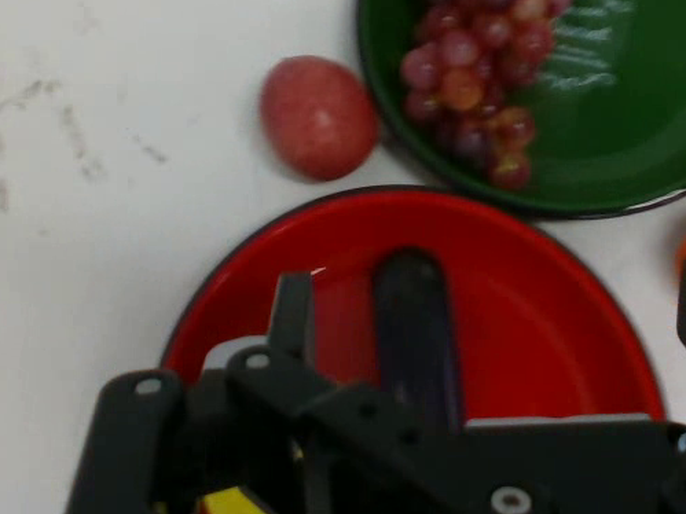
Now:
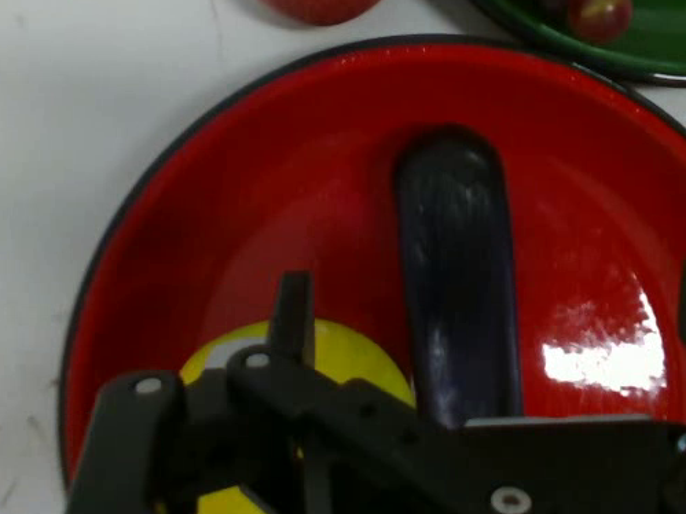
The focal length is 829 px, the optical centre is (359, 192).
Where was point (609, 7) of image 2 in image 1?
[514, 166]
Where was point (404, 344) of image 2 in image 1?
hidden
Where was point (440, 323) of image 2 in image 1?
[403, 381]
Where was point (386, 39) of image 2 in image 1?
[365, 188]
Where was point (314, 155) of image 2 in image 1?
[320, 269]
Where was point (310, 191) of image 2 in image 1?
[317, 294]
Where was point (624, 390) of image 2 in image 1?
hidden
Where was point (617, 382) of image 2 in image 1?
hidden
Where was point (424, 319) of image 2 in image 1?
[387, 377]
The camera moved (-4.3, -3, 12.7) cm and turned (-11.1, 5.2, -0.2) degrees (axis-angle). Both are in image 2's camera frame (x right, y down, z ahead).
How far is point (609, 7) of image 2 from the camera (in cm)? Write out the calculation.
Same point in image 1: (514, 166)
Lens distortion: small
With the camera's turn undone = (514, 166) rotated by (11.1, -5.2, 0.2) degrees = (440, 4)
Shift in x = 440 - 609 = -169 px
Pixels from centre = 440 - 359 = 81 px
Depth = (focal length · move right - pixels from centre · move ahead) / shift = (829 · (-4.3) - 81 · 12.7) / (-169) = (-3564.7 - 1028.7) / (-169) = -4593.4 / (-169) = 27.2 cm
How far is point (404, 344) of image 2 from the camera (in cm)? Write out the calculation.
Same point in image 1: hidden, so can't triangulate
Estimated depth ≈ 29.5 cm
